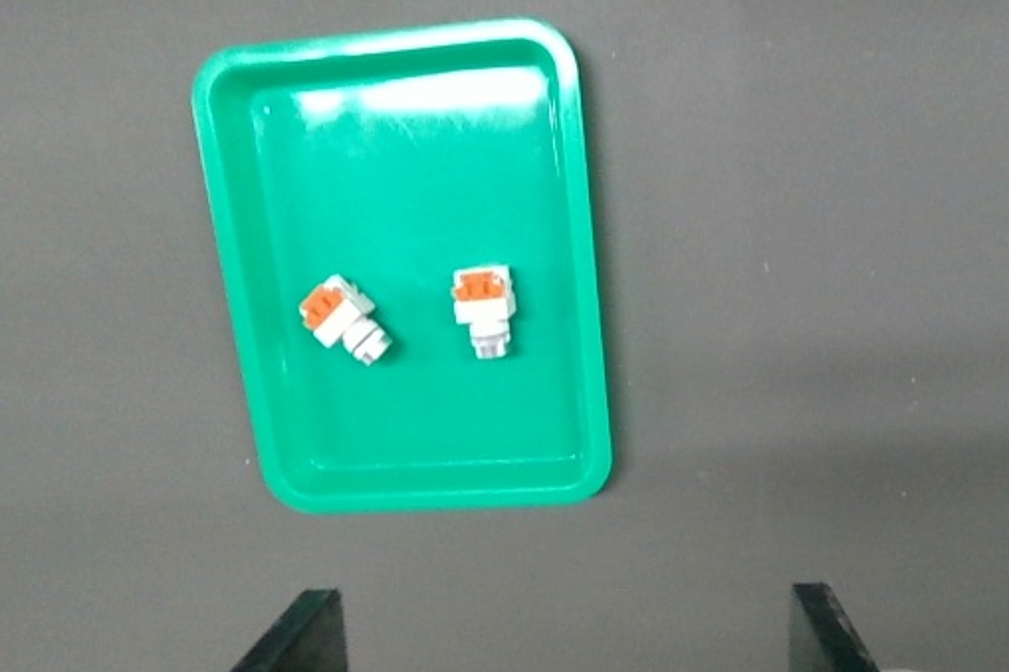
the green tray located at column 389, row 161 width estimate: 263mm
